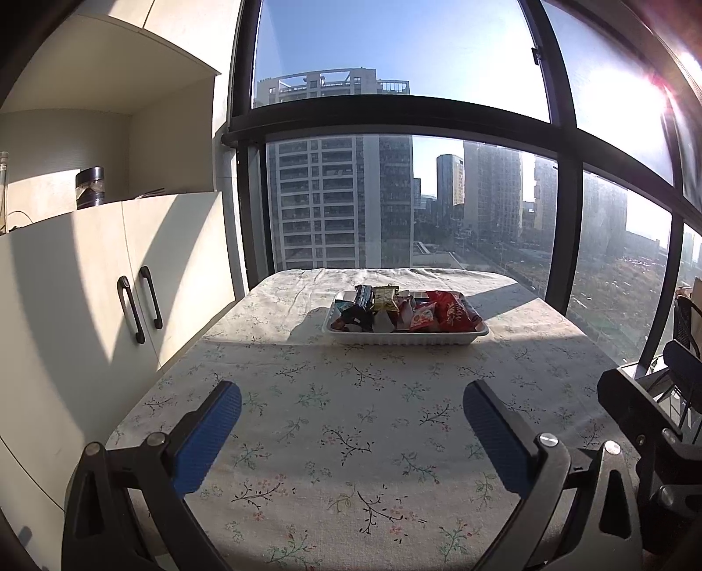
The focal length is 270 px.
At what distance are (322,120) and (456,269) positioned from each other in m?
0.619

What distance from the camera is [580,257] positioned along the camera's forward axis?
28.74 inches

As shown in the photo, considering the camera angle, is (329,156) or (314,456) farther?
(329,156)

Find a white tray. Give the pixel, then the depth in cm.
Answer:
(407, 338), 41.8 cm

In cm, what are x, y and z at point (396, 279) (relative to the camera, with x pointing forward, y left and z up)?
(75.6, -12.6, 7.3)

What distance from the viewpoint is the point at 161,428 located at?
24.6 cm

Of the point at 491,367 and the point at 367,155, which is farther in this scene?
the point at 367,155

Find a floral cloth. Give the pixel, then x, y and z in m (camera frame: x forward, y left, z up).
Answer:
[351, 439], at (0.260, 0.000, -0.141)

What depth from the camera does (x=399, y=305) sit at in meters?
0.476

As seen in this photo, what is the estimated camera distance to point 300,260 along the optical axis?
92.3cm

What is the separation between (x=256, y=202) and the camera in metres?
0.781

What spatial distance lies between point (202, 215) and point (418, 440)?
68.2cm

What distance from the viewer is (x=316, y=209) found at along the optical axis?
851 millimetres

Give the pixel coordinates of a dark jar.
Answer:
(90,186)

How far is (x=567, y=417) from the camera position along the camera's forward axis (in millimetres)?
237

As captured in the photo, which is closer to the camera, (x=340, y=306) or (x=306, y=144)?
(x=340, y=306)

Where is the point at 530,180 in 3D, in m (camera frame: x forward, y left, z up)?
(0.731, -0.636, 0.445)

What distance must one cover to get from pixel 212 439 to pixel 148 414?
0.996ft

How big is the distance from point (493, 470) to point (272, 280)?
28.96 inches

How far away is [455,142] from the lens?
0.721 m
